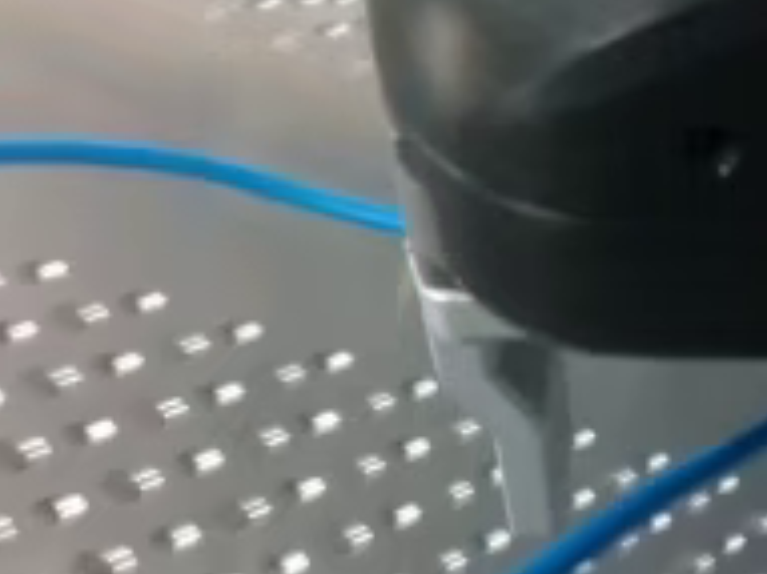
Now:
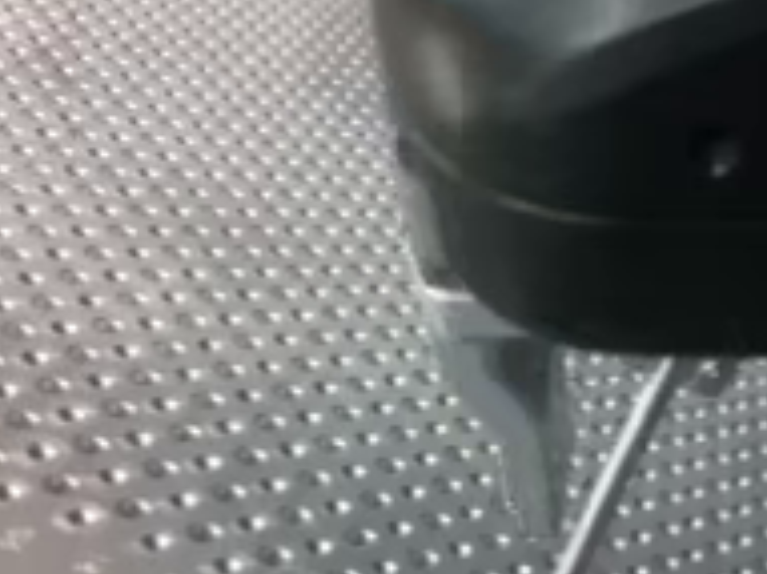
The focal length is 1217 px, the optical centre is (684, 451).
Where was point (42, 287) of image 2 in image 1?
out of view
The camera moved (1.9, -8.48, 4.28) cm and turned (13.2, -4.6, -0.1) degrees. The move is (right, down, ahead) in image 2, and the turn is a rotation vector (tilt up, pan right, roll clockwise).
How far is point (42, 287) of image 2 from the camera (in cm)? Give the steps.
Same point in image 1: out of view, so can't triangulate
Estimated depth ≈ 40.6 cm
